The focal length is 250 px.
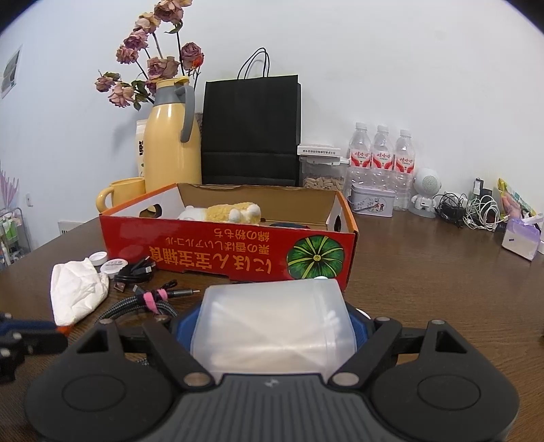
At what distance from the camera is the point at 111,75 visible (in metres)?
0.510

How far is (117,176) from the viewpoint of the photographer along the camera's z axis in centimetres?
81.9

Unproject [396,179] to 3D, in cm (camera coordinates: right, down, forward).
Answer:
(32.9, -17.6, 59.8)

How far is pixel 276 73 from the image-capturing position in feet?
1.960

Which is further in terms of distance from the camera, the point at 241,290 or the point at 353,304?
the point at 353,304

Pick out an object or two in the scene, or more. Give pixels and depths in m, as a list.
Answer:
- tin (372, 204): 0.558 m
- translucent white plastic container (272, 320): 0.112 m

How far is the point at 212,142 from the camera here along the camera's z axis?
606mm

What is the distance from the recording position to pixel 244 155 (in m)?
0.601

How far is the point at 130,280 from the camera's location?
0.256 meters

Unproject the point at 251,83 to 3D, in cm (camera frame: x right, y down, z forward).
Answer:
(-5.3, -40.3, 53.5)

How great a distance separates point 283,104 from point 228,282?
1.493 feet

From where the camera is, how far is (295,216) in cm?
47.1

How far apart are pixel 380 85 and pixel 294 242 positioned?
605mm

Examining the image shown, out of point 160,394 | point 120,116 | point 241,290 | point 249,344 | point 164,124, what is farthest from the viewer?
point 120,116

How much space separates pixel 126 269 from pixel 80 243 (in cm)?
21.0

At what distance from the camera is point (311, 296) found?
125 millimetres

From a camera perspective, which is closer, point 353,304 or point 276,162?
point 353,304

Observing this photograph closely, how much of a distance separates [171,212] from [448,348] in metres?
0.477
